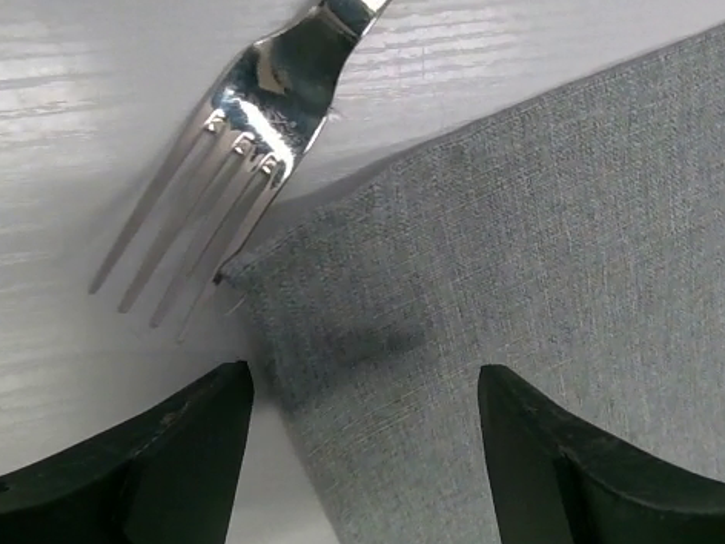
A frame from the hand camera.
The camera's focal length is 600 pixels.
1. Range to the fork at 243,125 (centimetres)?
13.3 centimetres
2. Range to the spot at pixel 357,294 (centimetres)?
15.4 centimetres
3. Range to the spot at pixel 409,89 (centimetres)?
14.3 centimetres
4. Range to the spot at pixel 383,46 (centimetres)?
13.8 centimetres
